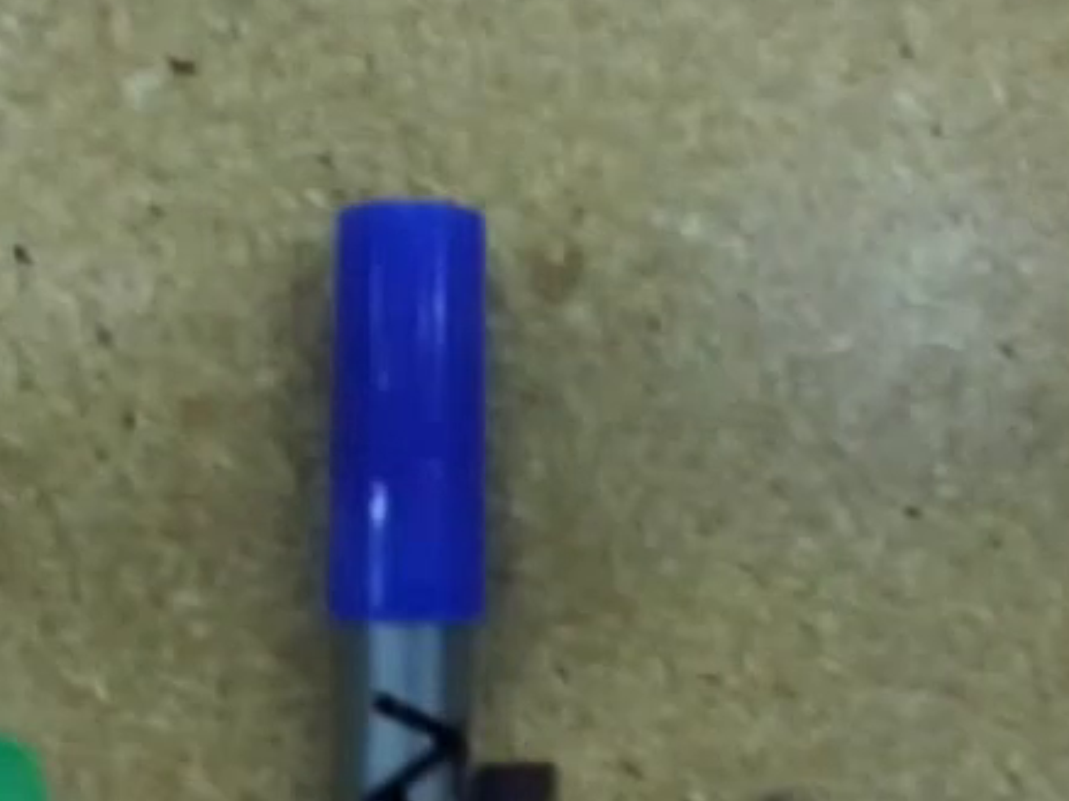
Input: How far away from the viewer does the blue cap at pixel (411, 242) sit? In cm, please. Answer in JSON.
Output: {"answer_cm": 19.0}
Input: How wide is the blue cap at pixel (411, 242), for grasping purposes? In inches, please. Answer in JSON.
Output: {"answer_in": 0.6}
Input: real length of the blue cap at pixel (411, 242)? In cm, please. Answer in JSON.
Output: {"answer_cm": 4.4}
